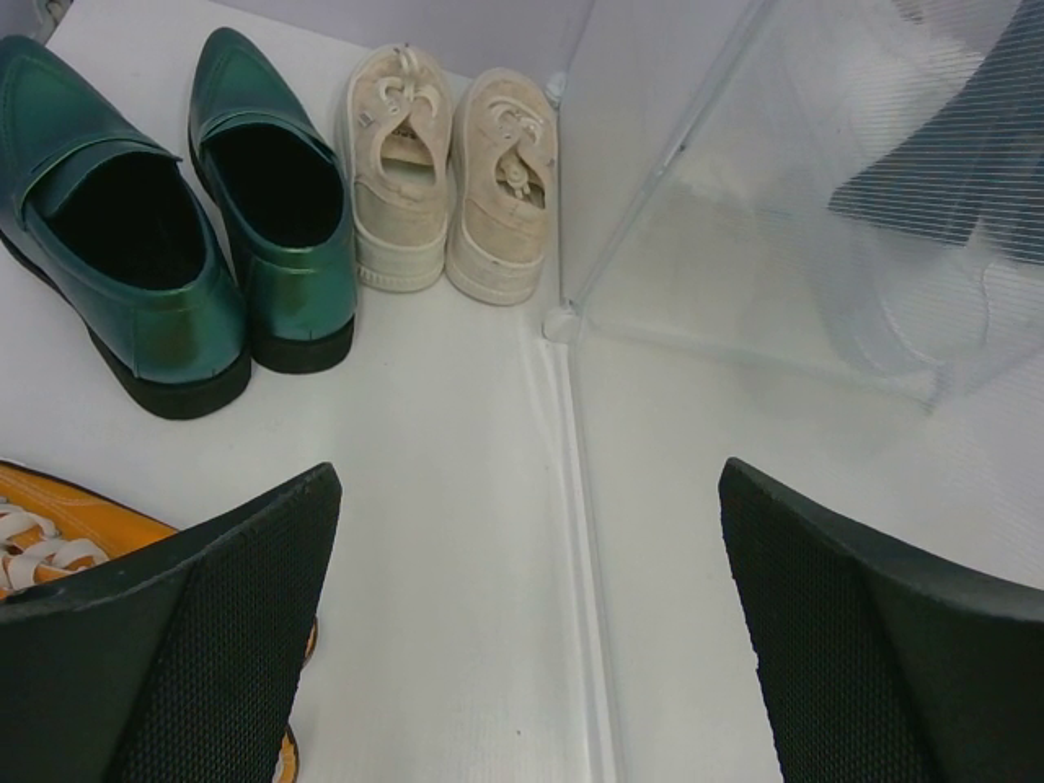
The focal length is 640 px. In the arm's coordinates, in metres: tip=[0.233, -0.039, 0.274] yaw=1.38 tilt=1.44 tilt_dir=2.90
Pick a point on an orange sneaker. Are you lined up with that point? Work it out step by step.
Orange sneaker: pixel (51, 539)
Where the gripper would land if lowered straight down: (379, 661)
Error right in the image ≈ -0.164 m
Error up in the image ≈ 0.039 m
Image right, in the arm's axes = (cos(yaw), sin(yaw)) = (cos(1.38), sin(1.38)) = (0.190, 0.982)
Image up, in the arm's axes = (-sin(yaw), cos(yaw)) = (-0.982, 0.190)
Move = error right × image right + error up × image up = -0.164 × (0.190, 0.982) + 0.039 × (-0.982, 0.190) = (-0.069, -0.154) m
Goal = tip + move = (0.233, -0.039) + (-0.069, -0.154) = (0.164, -0.193) m
Distance to move = √((-0.069)² + (-0.154)²) = 0.169 m
Lined up (within 0.02 m)? 0.169 ≥ 0.02, so no
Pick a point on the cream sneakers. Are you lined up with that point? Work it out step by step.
Cream sneakers: pixel (395, 216)
Where the gripper would land if lowered straight down: (379, 661)
Error right in the image ≈ -0.031 m (as if seen from straight overhead; perspective puts the point's pixel right of the landing spot)
Error up in the image ≈ 0.280 m
Image right, in the arm's axes = (cos(yaw), sin(yaw)) = (cos(1.38), sin(1.38)) = (0.190, 0.982)
Image up, in the arm's axes = (-sin(yaw), cos(yaw)) = (-0.982, 0.190)
Move = error right × image right + error up × image up = -0.031 × (0.190, 0.982) + 0.280 × (-0.982, 0.190) = (-0.281, 0.023) m
Goal = tip + move = (0.233, -0.039) + (-0.281, 0.023) = (-0.048, -0.016) m
Distance to move = √((-0.281)² + 0.023²) = 0.282 m
Lined up (within 0.02 m)? 0.282 ≥ 0.02, so no
